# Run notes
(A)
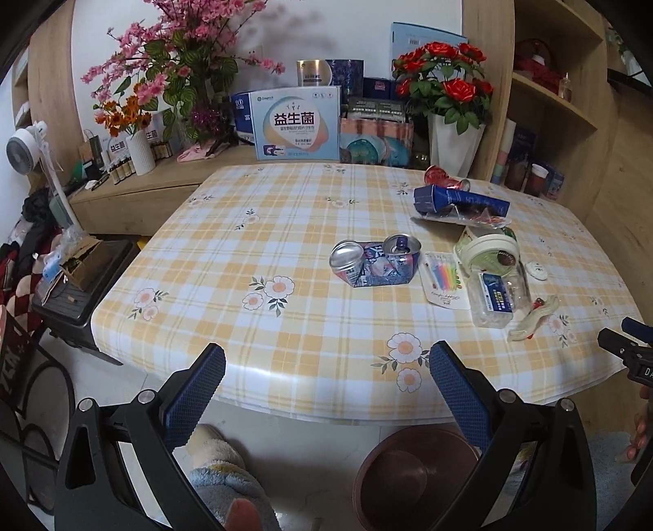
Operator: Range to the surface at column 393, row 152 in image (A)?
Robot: Roughly 60.5 centimeters from the viewpoint.
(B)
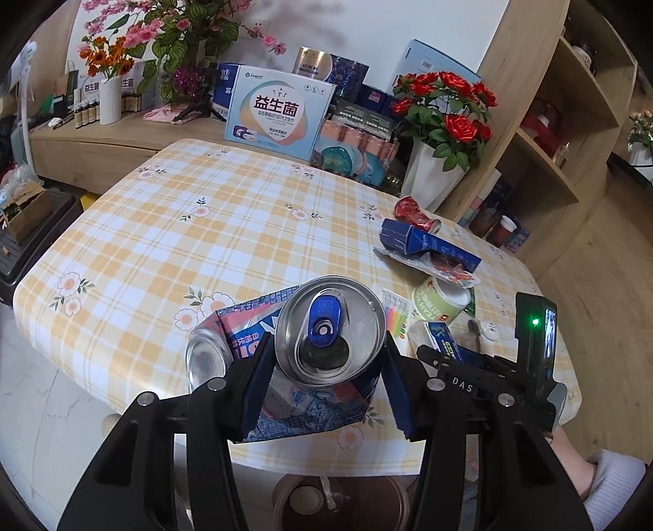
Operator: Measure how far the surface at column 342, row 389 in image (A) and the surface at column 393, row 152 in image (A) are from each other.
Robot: 59.9 centimeters
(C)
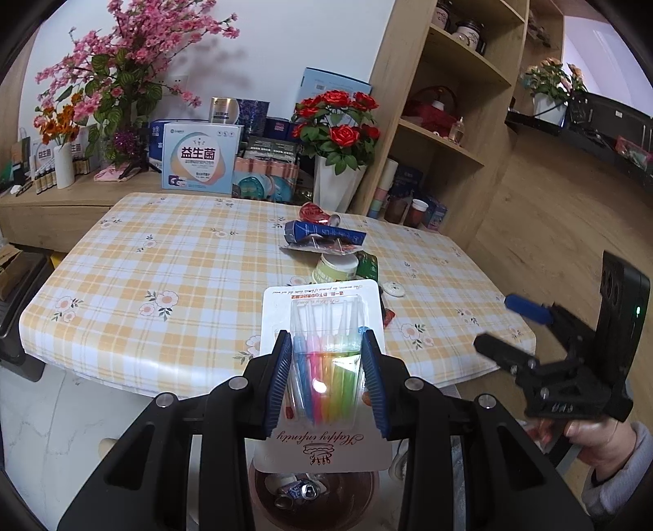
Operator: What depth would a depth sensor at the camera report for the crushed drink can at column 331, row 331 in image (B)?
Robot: Approximately 10.9 centimeters.
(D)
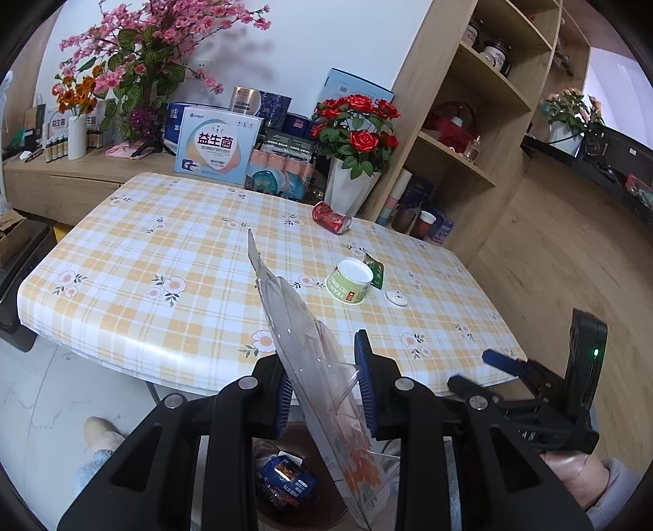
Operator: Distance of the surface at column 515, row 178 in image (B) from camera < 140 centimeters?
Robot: Yes.
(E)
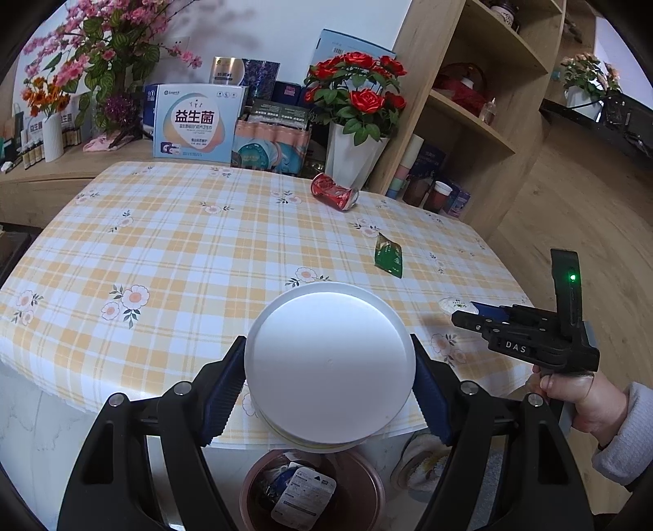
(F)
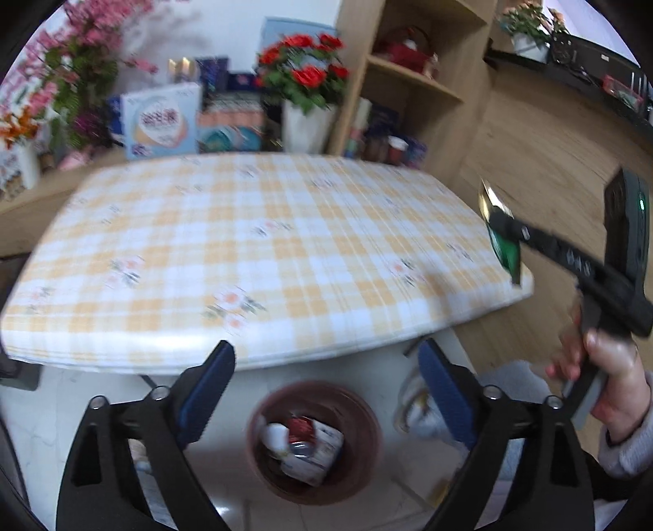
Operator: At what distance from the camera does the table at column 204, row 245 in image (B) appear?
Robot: The depth is 31.0 centimeters.
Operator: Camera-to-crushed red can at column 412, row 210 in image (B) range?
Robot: Around 51.7 centimeters.
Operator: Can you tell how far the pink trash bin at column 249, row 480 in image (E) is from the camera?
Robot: I'd estimate 29.6 centimeters.
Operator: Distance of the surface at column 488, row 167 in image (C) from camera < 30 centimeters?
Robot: No.
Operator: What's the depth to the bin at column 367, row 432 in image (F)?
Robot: 45.0 centimeters, roughly.
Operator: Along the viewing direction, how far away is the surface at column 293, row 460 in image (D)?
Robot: Its depth is about 55.7 centimeters.
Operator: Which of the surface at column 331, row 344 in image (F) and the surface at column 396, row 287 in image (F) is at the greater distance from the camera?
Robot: I'd go with the surface at column 396, row 287 in image (F).
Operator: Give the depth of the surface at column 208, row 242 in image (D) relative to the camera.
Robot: Approximately 45.9 centimeters.
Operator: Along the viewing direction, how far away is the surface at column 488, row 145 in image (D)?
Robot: Maybe 80.2 centimeters.
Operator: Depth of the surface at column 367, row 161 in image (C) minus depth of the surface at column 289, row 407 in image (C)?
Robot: It's 66.3 centimeters deeper.
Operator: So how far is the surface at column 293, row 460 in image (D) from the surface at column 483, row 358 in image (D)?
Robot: About 59.6 centimeters.
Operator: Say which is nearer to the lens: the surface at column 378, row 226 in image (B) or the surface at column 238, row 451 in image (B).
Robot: The surface at column 238, row 451 in image (B) is nearer.
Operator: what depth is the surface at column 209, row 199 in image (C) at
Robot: Depth: 65.9 centimeters.
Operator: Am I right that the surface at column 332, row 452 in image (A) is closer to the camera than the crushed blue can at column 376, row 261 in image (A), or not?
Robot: No.
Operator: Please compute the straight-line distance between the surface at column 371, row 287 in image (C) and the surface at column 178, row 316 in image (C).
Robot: Close to 30.6 centimeters.
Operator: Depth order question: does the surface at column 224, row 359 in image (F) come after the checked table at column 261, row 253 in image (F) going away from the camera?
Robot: No.
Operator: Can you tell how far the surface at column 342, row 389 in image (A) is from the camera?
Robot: 23.2 centimeters.
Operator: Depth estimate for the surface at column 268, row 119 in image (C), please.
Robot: 81.5 centimeters, roughly.
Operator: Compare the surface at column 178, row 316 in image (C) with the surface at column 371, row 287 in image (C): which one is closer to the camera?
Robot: That would be the surface at column 371, row 287 in image (C).
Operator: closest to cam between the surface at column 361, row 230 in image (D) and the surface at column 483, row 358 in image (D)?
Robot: That would be the surface at column 483, row 358 in image (D).
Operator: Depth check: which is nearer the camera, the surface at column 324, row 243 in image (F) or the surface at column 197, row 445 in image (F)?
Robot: It looks like the surface at column 324, row 243 in image (F) is nearer.
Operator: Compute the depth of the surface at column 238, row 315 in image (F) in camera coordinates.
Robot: 28.6 centimeters.
